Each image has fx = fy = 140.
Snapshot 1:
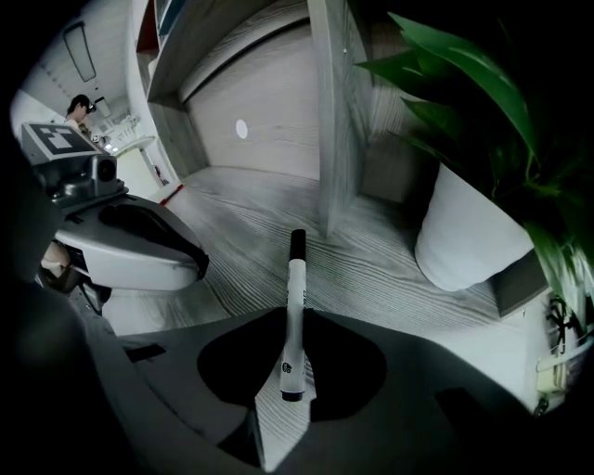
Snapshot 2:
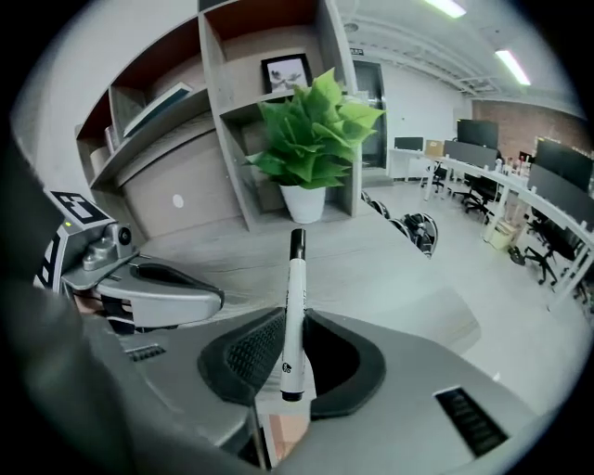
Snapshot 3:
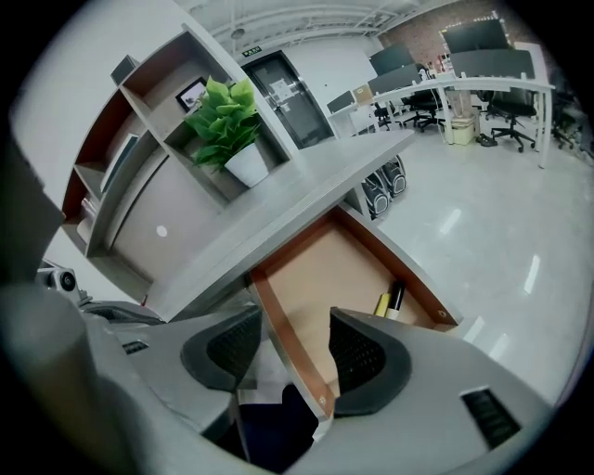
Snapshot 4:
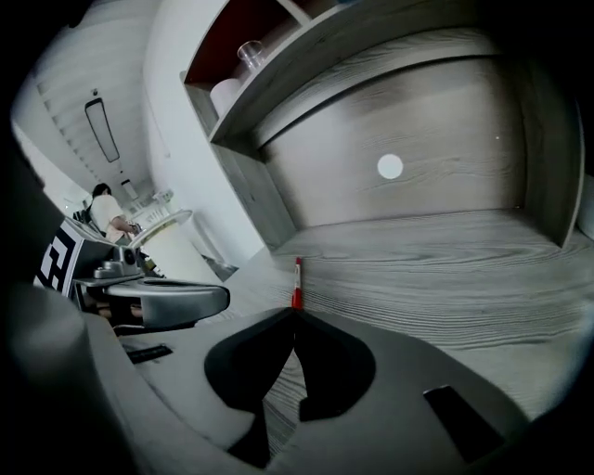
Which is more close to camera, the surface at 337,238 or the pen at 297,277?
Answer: The pen at 297,277
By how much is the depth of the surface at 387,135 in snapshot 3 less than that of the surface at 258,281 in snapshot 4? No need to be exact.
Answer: 0.15 meters
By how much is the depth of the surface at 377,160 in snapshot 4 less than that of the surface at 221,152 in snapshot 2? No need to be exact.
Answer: 0.10 meters
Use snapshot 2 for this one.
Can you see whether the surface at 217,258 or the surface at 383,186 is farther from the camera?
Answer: The surface at 383,186
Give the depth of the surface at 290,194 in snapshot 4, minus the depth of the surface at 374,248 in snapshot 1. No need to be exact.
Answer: 0.26 meters
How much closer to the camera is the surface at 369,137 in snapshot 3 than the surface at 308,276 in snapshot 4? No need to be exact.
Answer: 0.07 meters
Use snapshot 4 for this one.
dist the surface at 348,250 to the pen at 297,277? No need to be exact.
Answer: About 0.11 meters
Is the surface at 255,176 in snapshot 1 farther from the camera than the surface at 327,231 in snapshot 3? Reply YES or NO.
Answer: YES
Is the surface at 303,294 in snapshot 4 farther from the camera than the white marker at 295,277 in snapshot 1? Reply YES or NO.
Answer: YES
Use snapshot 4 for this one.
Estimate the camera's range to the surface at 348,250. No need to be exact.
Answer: About 0.25 meters
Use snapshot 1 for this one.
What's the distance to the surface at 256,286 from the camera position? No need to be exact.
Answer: About 0.13 meters
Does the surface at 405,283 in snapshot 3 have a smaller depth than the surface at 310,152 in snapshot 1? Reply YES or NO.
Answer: YES
